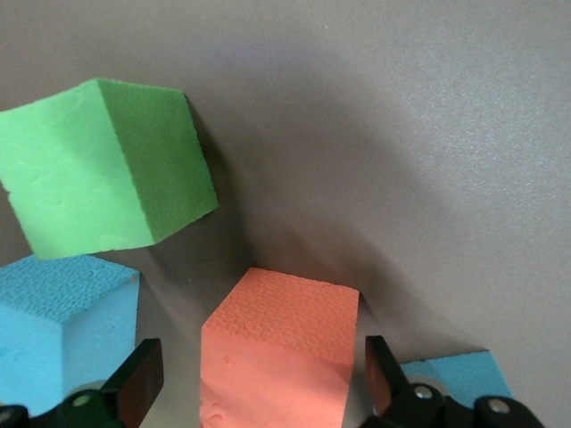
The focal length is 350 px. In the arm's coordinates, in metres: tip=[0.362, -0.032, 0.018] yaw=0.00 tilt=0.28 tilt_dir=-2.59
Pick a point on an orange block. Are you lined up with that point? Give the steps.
Orange block: pixel (277, 361)
Spot straight below the gripper: (264, 341)
Error right in the image ≈ 0.015 m
Error up in the image ≈ 0.017 m, ignoring height (the point only appears below the landing spot because of the viewpoint)
Image right, in the arm's axes = (cos(yaw), sin(yaw)) = (cos(0.00), sin(0.00)) = (1.000, 0.000)
Image up, in the arm's axes = (-sin(yaw), cos(yaw)) = (0.000, 1.000)
Move = error right * image right + error up * image up = 0.015 * (1.000, 0.000) + 0.017 * (0.000, 1.000) = (0.015, 0.017) m
Goal = tip + move = (0.362, -0.032) + (0.015, 0.017) = (0.377, -0.015) m
Distance to move = sqrt(0.015^2 + 0.017^2) = 0.023 m
Lined up (within 0.02 m)? 0.023 >= 0.02, so no
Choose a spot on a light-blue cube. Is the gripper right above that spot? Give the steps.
Light-blue cube: pixel (68, 309)
Spot straight below the gripper: (264, 341)
Error right in the image ≈ -0.087 m
Error up in the image ≈ 0.018 m
Image right, in the arm's axes = (cos(yaw), sin(yaw)) = (cos(0.00), sin(0.00)) = (1.000, 0.000)
Image up, in the arm's axes = (-sin(yaw), cos(yaw)) = (0.000, 1.000)
Move = error right * image right + error up * image up = -0.087 * (1.000, 0.000) + 0.018 * (0.000, 1.000) = (-0.087, 0.018) m
Goal = tip + move = (0.362, -0.032) + (-0.087, 0.018) = (0.275, -0.014) m
Distance to move = sqrt((-0.087)^2 + 0.018^2) = 0.089 m
Lined up (within 0.02 m)? 0.089 >= 0.02, so no
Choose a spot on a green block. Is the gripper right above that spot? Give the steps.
Green block: pixel (103, 169)
Spot straight below the gripper: (264, 341)
Error right in the image ≈ -0.046 m
Error up in the image ≈ 0.085 m
Image right, in the arm's axes = (cos(yaw), sin(yaw)) = (cos(0.00), sin(0.00)) = (1.000, 0.000)
Image up, in the arm's axes = (-sin(yaw), cos(yaw)) = (0.000, 1.000)
Move = error right * image right + error up * image up = -0.046 * (1.000, 0.000) + 0.085 * (0.000, 1.000) = (-0.046, 0.085) m
Goal = tip + move = (0.362, -0.032) + (-0.046, 0.085) = (0.316, 0.053) m
Distance to move = sqrt((-0.046)^2 + 0.085^2) = 0.097 m
Lined up (within 0.02 m)? 0.097 >= 0.02, so no
